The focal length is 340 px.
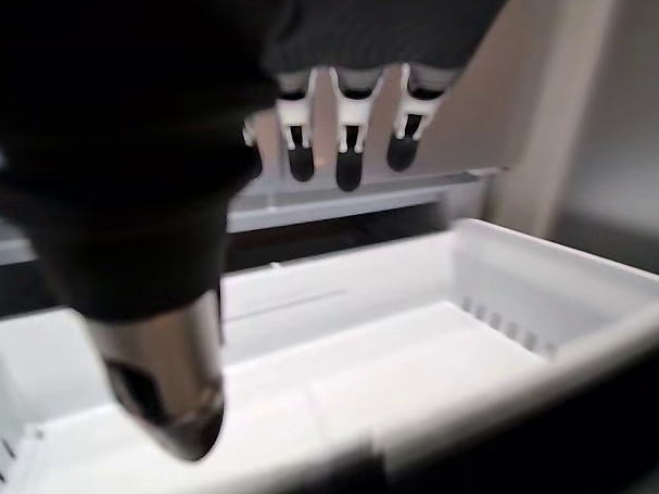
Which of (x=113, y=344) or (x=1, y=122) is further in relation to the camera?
(x=113, y=344)

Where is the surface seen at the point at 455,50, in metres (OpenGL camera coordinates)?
(0.028, 0.044, -0.081)

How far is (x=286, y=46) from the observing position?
0.061 metres

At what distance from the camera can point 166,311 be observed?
70 millimetres

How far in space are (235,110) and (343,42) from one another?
26 mm

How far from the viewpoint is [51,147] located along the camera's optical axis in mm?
46

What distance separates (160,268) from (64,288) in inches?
0.70

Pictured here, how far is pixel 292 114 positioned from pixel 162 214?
0.137 meters

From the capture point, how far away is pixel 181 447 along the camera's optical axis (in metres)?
0.111

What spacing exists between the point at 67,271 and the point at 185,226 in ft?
0.073

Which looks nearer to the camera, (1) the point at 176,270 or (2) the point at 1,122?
(2) the point at 1,122

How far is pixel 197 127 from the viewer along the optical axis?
2.14 inches

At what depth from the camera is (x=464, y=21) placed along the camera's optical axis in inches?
2.90

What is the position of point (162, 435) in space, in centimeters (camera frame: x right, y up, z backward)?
(-5.4, -6.1, -10.5)

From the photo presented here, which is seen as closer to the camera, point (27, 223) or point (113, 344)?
point (27, 223)

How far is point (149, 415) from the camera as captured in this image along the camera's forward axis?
98mm

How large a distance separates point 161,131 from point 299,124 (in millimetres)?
141

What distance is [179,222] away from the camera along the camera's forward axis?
0.060 meters

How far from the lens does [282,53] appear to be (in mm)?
62

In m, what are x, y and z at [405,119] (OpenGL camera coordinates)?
(0.034, 0.057, -0.158)
